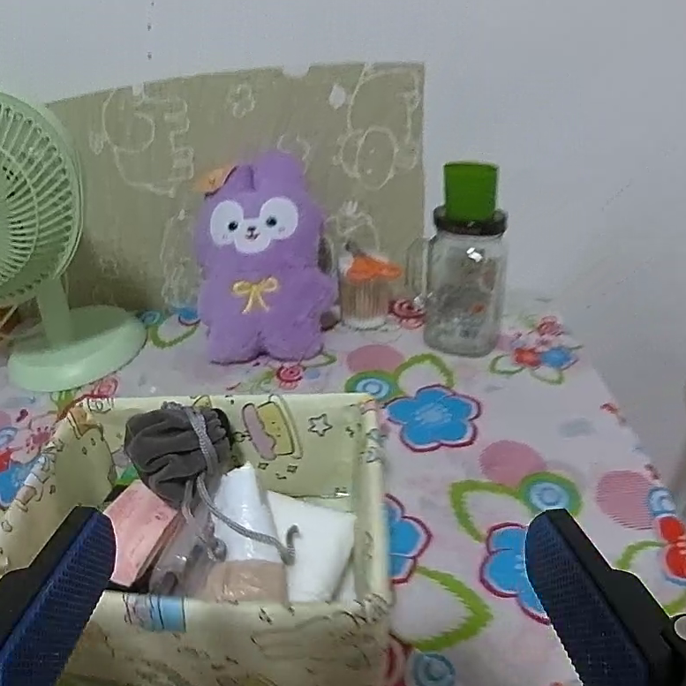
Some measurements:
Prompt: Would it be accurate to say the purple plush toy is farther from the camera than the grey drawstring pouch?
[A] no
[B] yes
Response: B

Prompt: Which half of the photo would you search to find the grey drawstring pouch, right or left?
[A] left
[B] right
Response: A

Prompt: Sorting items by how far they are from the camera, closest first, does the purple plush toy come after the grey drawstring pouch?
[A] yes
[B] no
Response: A

